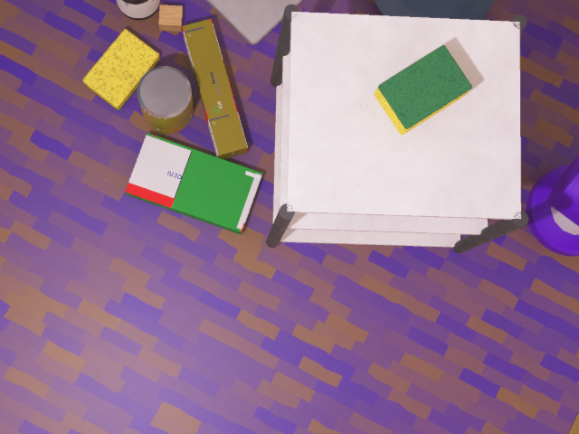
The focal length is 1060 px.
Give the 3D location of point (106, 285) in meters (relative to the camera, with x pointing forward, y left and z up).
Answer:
(1.516, 0.263, -0.098)

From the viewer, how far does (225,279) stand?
1529 millimetres

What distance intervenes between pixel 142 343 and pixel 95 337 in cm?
6.7

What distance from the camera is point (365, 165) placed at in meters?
1.24

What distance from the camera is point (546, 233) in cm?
153.5

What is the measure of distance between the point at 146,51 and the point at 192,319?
15.52 inches

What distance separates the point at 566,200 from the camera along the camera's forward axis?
1410mm

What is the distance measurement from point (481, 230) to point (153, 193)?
1.524 ft

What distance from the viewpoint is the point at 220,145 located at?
1513 mm

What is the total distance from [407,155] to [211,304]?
1.393 feet

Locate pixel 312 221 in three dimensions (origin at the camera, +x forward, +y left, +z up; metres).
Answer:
(1.383, -0.030, -0.005)

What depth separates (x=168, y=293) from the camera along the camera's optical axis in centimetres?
152.1

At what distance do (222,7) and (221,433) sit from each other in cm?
62.3

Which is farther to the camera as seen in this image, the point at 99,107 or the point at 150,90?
the point at 99,107

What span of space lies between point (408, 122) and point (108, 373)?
23.24 inches

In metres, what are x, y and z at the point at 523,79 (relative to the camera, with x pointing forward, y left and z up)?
(1.601, -0.354, 0.209)

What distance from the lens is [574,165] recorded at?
1457 millimetres

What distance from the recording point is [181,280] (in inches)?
60.02

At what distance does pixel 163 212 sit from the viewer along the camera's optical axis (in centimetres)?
153.6
